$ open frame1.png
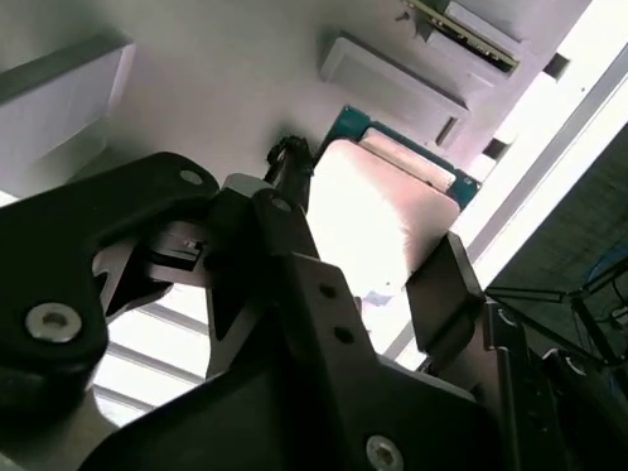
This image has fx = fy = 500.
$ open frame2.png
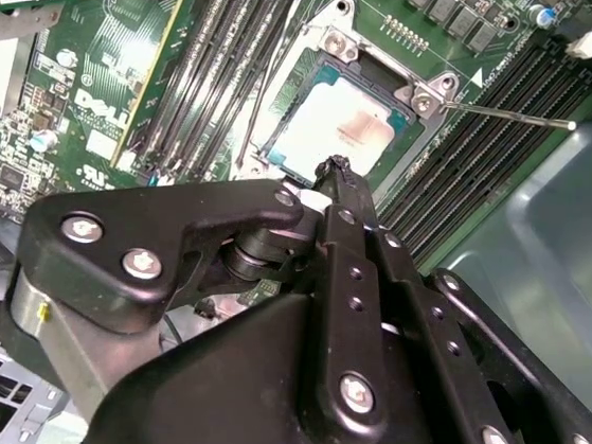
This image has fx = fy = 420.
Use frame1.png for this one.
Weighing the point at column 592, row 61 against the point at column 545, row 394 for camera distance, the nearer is the point at column 545, row 394.
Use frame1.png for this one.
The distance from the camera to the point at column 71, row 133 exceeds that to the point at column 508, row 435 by 102 mm.
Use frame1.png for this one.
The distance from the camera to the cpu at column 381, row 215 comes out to 144 mm.
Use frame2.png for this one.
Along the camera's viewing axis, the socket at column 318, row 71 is 181 mm out.
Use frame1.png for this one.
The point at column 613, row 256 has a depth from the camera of 1180 mm.
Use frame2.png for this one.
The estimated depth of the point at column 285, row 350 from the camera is 76 mm.
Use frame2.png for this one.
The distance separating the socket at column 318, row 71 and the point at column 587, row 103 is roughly 121 mm.
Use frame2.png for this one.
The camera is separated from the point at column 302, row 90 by 188 mm.
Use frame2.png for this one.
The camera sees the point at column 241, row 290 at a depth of 115 mm.
